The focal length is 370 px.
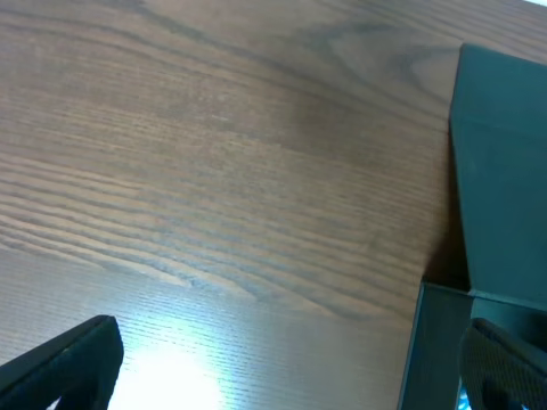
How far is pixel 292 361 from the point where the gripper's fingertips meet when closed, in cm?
25.9

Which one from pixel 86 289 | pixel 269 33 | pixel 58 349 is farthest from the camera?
pixel 269 33

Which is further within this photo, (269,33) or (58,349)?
(269,33)

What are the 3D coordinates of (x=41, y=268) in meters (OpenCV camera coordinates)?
(-0.201, 0.055, 0.326)

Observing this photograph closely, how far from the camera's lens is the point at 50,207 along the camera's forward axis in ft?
1.086

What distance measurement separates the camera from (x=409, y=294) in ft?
1.117

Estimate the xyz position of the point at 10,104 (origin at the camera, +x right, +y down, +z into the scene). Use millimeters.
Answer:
(-234, -90, 337)

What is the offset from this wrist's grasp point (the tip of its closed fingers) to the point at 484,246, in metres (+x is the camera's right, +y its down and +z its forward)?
(0.162, -0.001, 0.185)

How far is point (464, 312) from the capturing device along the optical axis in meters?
0.270

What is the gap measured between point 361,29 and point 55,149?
308mm

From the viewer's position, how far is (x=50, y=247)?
32.8 centimetres

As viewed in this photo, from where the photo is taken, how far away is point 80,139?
0.337m

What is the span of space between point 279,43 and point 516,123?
0.249 m

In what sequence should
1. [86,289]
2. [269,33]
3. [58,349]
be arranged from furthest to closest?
[269,33] > [86,289] > [58,349]

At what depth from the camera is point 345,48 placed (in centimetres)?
35.6

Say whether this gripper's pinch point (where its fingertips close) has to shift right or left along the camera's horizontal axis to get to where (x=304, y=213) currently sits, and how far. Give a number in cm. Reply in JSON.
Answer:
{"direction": "right", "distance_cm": 2.6}

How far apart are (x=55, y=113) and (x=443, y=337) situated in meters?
0.385

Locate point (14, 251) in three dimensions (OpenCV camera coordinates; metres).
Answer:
(-0.224, 0.040, 0.326)

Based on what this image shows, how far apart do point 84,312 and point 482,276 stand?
0.326 meters

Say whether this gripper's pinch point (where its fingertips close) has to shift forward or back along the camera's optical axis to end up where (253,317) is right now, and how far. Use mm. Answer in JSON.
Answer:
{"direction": "forward", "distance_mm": 237}

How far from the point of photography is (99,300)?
0.327 metres

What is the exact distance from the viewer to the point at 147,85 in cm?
34.4

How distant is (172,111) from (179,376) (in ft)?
0.777

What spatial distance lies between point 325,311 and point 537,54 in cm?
33.9

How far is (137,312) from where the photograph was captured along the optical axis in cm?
32.7

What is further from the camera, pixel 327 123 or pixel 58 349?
pixel 327 123
